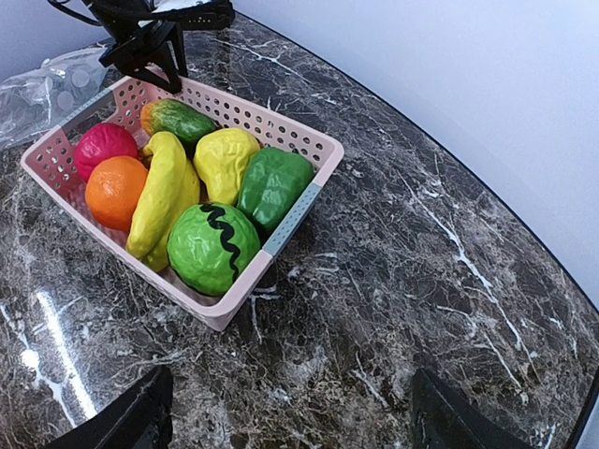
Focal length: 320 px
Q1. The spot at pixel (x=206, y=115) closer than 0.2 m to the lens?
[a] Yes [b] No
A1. b

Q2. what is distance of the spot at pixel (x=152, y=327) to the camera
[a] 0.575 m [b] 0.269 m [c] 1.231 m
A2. b

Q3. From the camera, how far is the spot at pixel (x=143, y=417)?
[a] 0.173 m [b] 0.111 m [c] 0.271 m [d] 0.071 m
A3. d

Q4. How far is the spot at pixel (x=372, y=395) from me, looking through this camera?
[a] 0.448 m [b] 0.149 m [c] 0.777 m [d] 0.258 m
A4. d

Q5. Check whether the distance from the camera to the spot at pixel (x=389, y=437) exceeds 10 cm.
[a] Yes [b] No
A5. a

